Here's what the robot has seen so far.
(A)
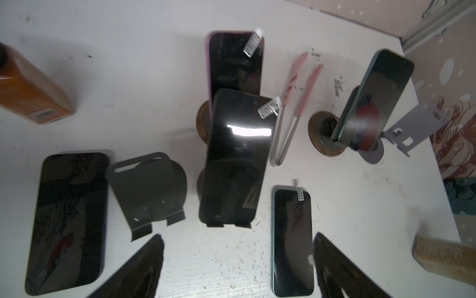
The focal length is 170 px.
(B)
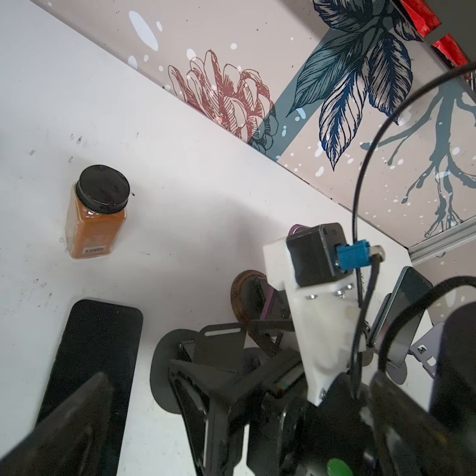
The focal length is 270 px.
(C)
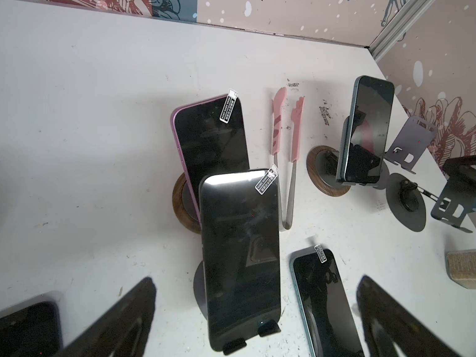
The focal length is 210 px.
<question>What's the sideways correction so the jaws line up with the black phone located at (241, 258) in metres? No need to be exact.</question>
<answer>0.01 m to the left</answer>
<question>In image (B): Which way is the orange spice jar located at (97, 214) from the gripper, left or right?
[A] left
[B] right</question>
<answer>A</answer>
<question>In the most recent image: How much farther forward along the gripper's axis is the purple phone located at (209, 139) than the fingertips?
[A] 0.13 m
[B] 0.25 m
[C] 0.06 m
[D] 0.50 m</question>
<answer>A</answer>
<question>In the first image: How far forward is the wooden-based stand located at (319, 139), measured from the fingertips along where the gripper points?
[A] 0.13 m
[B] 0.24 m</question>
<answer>B</answer>
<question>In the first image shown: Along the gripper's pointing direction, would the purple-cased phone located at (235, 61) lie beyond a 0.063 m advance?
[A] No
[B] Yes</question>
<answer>B</answer>
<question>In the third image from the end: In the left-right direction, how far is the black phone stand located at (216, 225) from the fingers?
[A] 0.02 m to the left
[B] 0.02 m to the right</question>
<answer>A</answer>
